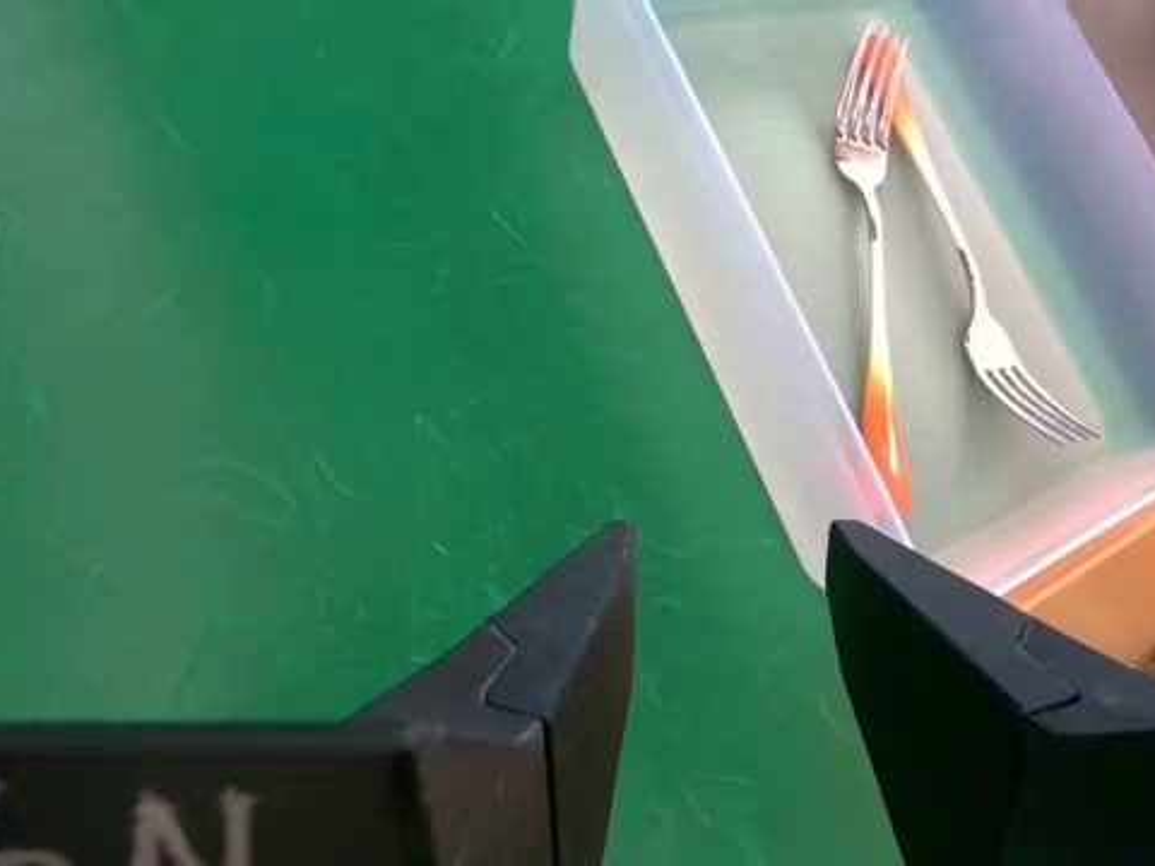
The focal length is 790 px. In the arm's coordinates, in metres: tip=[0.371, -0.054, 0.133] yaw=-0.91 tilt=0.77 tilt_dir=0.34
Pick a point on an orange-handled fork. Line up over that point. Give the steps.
Orange-handled fork: pixel (869, 92)
Going straight down, the gripper lands at: (576, 652)
Error right in the image ≈ 0.117 m
Error up in the image ≈ 0.240 m
Image right, in the arm's axes = (cos(yaw), sin(yaw)) = (cos(-0.91), sin(-0.91)) = (0.614, -0.790)
Image up, in the arm's axes = (-sin(yaw), cos(yaw)) = (0.790, 0.614)
Move = error right * image right + error up * image up = 0.117 * (0.614, -0.790) + 0.240 * (0.790, 0.614) = (0.261, 0.055) m
Target = tip + move = (0.371, -0.054) + (0.261, 0.055) = (0.632, 0.001) m
Distance to move = sqrt(0.261^2 + 0.055^2) = 0.267 m
Lined up before moving (within 0.02 m)? 0.267 >= 0.02, so no
